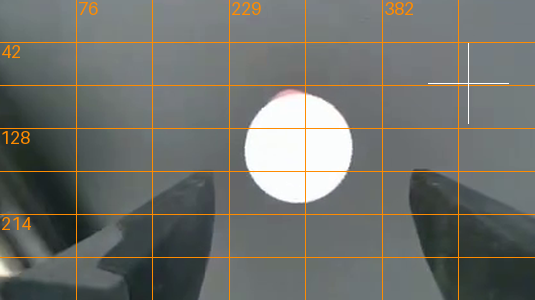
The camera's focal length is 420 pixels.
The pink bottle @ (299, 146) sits 0.014 m from the gripper's fingertips.
